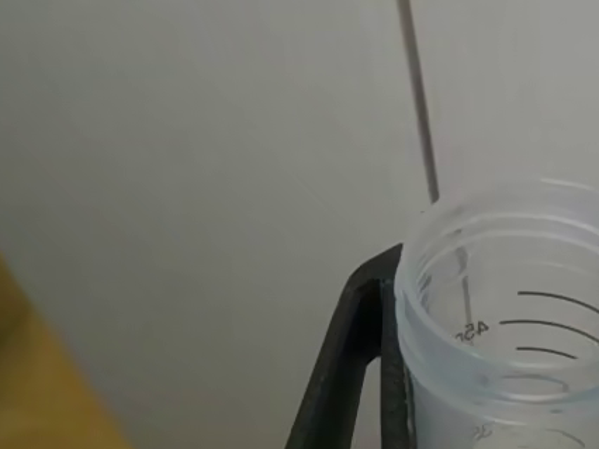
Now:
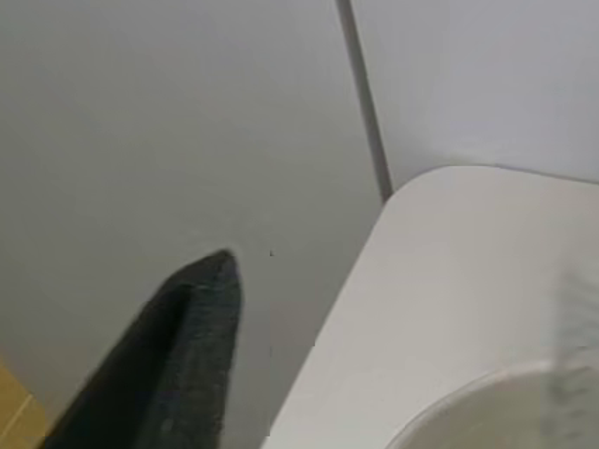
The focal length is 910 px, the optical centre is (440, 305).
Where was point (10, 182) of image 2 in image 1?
[184, 341]
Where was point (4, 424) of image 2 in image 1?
out of view
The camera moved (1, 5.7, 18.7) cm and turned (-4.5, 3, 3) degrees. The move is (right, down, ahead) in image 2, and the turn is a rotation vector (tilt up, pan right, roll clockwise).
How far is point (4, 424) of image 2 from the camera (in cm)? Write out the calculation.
Match in image 1: out of view, so can't triangulate
Estimated depth: about 126.9 cm
